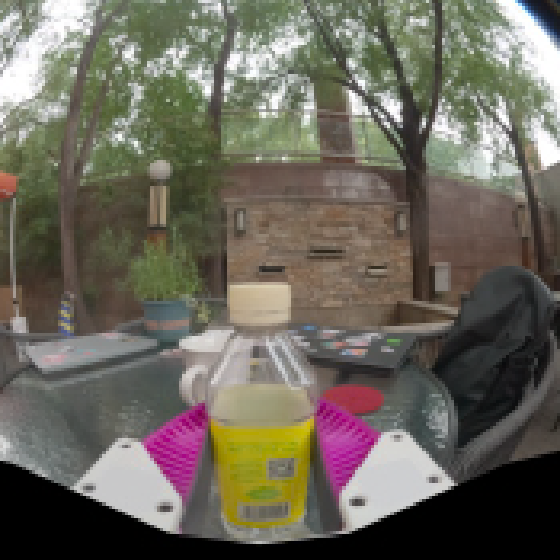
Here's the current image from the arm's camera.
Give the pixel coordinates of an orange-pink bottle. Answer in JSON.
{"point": null}
Could you figure out which of the spot at column 75, row 456 and the spot at column 481, row 270 is farther away? Answer in JSON.
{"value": "spot at column 481, row 270"}
Where in the image do you see a potted plant, and how far from the camera (in inches)? Answer in JSON.
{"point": [158, 270], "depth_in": 27.1}
dist the spot at column 462, row 324 to the dark chair at column 494, row 350, in inches? Answer in JSON.
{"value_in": 5.1}
